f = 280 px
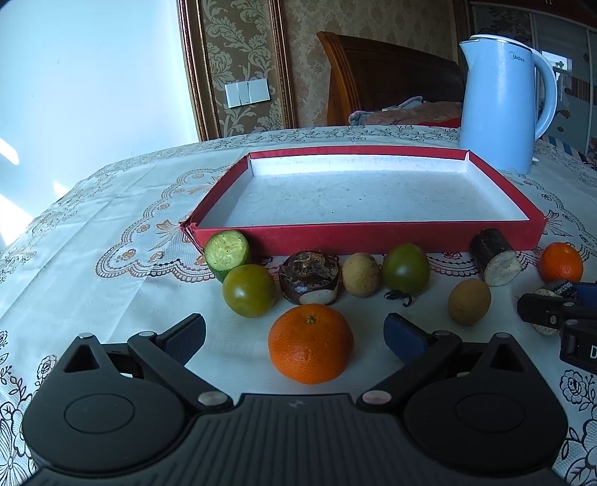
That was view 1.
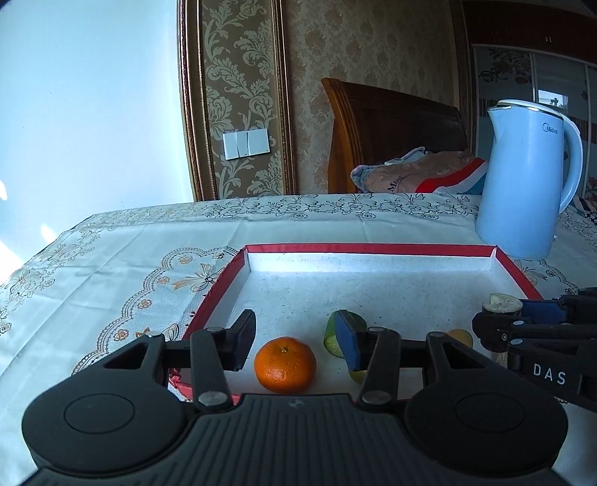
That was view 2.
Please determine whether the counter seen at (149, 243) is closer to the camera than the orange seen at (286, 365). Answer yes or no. No
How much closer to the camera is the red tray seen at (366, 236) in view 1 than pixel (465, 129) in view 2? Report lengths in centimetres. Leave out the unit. 213.5
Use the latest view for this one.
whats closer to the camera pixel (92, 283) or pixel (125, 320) pixel (125, 320)
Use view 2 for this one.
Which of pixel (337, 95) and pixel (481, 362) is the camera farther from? pixel (337, 95)
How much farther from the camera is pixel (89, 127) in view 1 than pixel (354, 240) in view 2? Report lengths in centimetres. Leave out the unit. 25.3
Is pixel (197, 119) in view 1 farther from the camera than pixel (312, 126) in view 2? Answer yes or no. No
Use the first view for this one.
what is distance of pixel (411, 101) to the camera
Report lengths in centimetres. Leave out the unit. 134.6
